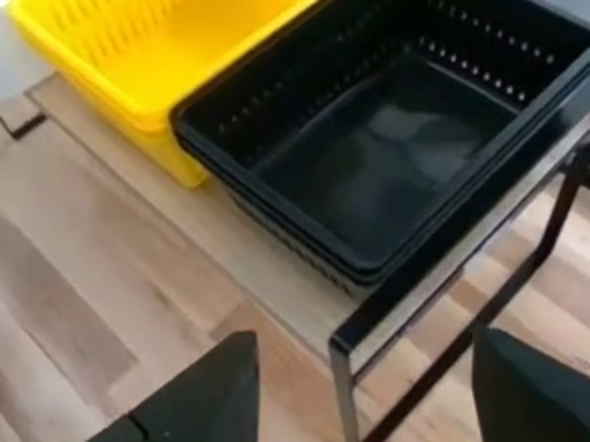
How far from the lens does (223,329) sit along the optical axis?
1.483 ft

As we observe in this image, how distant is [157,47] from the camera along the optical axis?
0.365 metres

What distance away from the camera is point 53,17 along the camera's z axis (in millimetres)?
326

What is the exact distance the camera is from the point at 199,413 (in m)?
0.072

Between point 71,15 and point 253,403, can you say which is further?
point 71,15

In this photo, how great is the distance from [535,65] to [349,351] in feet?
0.528

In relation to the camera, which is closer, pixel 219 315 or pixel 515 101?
pixel 515 101

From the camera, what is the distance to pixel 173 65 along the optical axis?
0.359 m

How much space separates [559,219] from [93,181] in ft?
1.185

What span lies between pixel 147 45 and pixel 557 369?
12.74 inches

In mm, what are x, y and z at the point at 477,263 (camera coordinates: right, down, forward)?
(128, 30, 450)

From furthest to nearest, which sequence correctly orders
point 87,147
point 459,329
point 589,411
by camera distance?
1. point 459,329
2. point 87,147
3. point 589,411

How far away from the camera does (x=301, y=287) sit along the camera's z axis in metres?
0.292

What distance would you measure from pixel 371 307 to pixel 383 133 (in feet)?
0.347

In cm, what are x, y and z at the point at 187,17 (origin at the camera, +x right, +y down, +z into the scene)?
(-6.1, -11.5, 37.3)

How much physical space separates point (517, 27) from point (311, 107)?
0.101m

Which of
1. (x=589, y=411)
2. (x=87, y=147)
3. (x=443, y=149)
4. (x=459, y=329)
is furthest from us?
(x=459, y=329)

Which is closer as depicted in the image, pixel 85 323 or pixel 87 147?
pixel 87 147

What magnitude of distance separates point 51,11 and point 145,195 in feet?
0.328

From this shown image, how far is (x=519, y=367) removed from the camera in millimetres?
87

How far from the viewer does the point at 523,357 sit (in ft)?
0.294

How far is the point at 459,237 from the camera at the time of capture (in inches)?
9.80

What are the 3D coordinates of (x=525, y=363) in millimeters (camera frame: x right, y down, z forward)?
(32, 20, 88)
